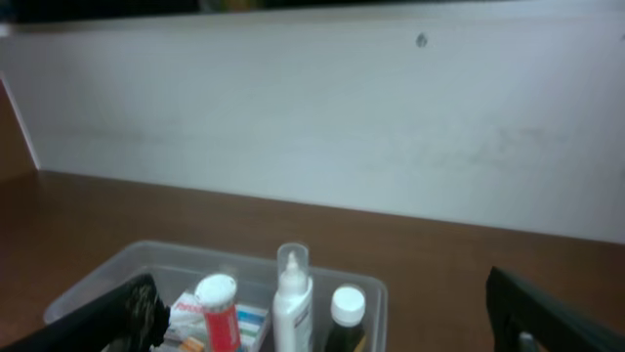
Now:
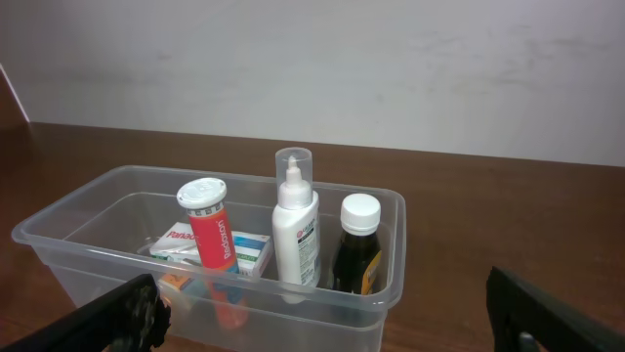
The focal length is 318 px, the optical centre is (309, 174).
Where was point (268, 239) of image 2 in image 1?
[266, 314]
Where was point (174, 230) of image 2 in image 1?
[181, 301]
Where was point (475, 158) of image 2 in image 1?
[456, 226]
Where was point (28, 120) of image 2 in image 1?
[38, 168]
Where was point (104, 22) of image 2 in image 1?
[122, 87]
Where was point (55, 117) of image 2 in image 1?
[64, 166]
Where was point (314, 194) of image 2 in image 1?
[310, 281]
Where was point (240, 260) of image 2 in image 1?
[242, 336]
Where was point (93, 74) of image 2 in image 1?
[105, 131]
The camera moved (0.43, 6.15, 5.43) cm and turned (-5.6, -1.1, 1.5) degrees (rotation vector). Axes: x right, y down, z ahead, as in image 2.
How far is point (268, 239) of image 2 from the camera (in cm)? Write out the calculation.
Same point in image 1: (266, 314)
Lens distortion: small
Without the rotation = (266, 314) rotated by (5.6, 1.1, -1.5) degrees = (277, 279)
Disparity in y = 279 - 239 = 40 px
Pixels from centre = 279 - 174 = 105 px
Depth = (focal length × move down - pixels from centre × move ahead) / disparity = (318 × 6.15 - 105 × 5.43) / 40 = (1955.7 - 570.15) / 40 = 1385.55 / 40 = 34.6 cm
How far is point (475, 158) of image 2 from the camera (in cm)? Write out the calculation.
Same point in image 1: (456, 226)
Lens distortion: small
Without the rotation = (456, 226) rotated by (5.6, 1.1, -1.5) degrees = (463, 191)
Disparity in y = 191 - 158 = 33 px
Pixels from centre = 191 - 174 = 17 px
Depth = (focal length × move down - pixels from centre × move ahead) / disparity = (318 × 6.15 - 17 × 5.43) / 33 = (1955.7 - 92.31) / 33 = 1863.39 / 33 = 56.5 cm
